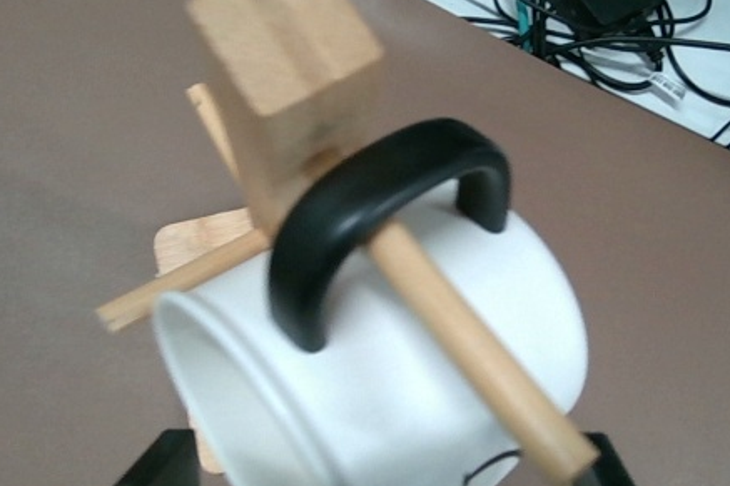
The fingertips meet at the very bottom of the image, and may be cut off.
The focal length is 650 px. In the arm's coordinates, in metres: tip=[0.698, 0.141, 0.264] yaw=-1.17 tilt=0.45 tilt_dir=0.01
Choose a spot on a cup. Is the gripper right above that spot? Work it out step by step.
Cup: pixel (386, 401)
Going straight down, the gripper lands at: (385, 468)
Gap right in the picture ≈ -0.004 m
Gap up in the picture ≈ 0.015 m
Picture right, in the arm's axes = (cos(yaw), sin(yaw)) = (cos(-1.17), sin(-1.17)) = (0.390, -0.921)
Picture up, in the arm's axes = (-sin(yaw), cos(yaw)) = (0.921, 0.390)
Move = gap right · picture right + gap up · picture up = -0.004 · (0.390, -0.921) + 0.015 · (0.921, 0.390) = (0.012, 0.010) m
New position = tip + move = (0.698, 0.141) + (0.012, 0.010) = (0.710, 0.151) m
Distance to move = √(0.012² + 0.010²) = 0.016 m
Lined up (within 0.02 m)? 0.016 < 0.02, so yes
